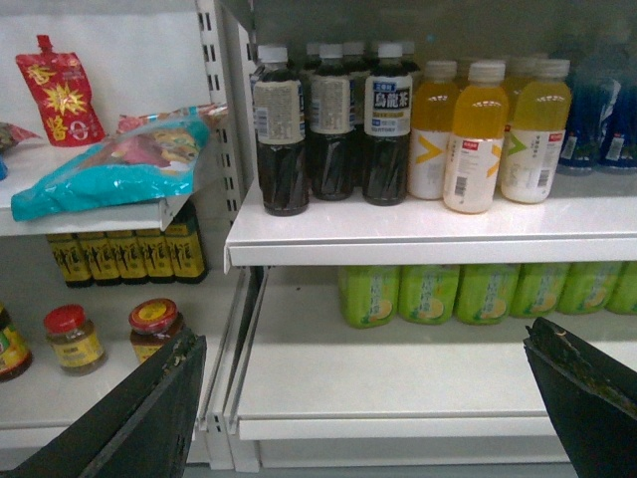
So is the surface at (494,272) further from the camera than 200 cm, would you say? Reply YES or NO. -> NO.
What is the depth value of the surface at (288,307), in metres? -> It's 0.79 m away.
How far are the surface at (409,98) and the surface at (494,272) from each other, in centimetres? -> They're about 33 cm apart.
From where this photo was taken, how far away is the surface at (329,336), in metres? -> I'd estimate 0.72 m.
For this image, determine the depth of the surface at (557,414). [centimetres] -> 9 cm.
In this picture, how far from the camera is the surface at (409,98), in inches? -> Looks like 20 in.
